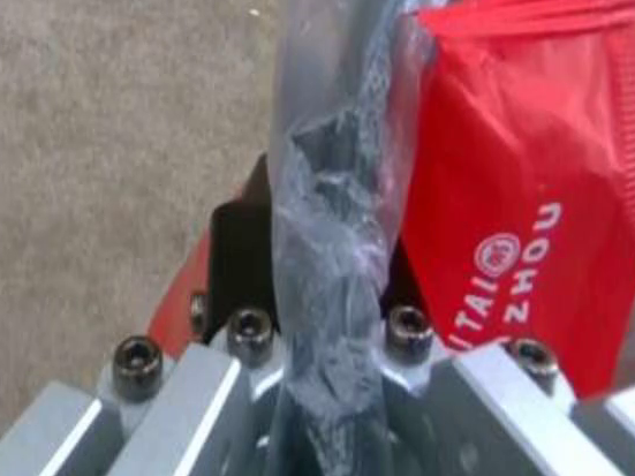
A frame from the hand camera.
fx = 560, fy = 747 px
Say the depth of the surface at column 155, row 27. Report lengths in centimeters. A rough figure will do. Just the number.
=> 63
Straight-line distance, the surface at column 189, row 110 to the surface at column 123, row 69? Report lengths in centimeters. A rough figure will do. Just the number.
=> 8
Not the pixel distance, the real one: how far is the surface at column 125, row 31 from the surface at column 114, row 16? Report lengths in centimeters. A rough figure will do. Just the number.
=> 2
Could you tell me how far apart the surface at column 187, row 98 and the surface at column 155, row 27 really are? Report lengths in centimeters. A rough figure will do. Just the number.
=> 8
Need depth of the surface at column 123, row 69 from the camera. Report lengths in centimeters. A rough figure will do. Just the number.
=> 59
How far away does the surface at column 91, row 110 sit from the point where this was shot? Report lengths in centimeters. A rough figure will do. Just the number.
=> 55
Tell me the distance from the camera to the surface at column 114, row 16. Report lengths in centimeters. A rough figure will do. Just the number.
=> 61
